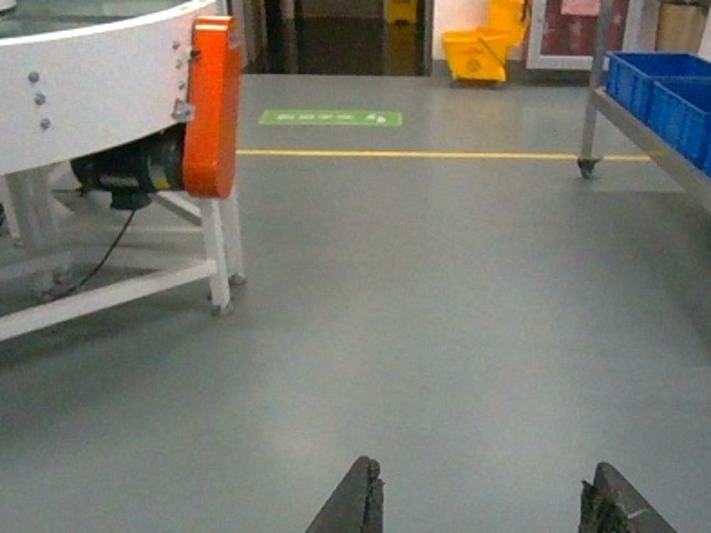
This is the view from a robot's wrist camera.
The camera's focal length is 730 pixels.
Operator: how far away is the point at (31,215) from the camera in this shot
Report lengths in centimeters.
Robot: It's about 218.2 cm away.
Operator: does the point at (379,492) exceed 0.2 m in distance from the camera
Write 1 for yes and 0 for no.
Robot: 0
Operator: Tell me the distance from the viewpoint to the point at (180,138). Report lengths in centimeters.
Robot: Approximately 185.1 cm.
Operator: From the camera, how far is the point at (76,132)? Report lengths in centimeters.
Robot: It's 156.4 cm away.
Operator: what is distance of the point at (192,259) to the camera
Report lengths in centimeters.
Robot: It's about 215.4 cm away.
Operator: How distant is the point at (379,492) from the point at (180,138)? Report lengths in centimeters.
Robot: I get 184.2 cm.
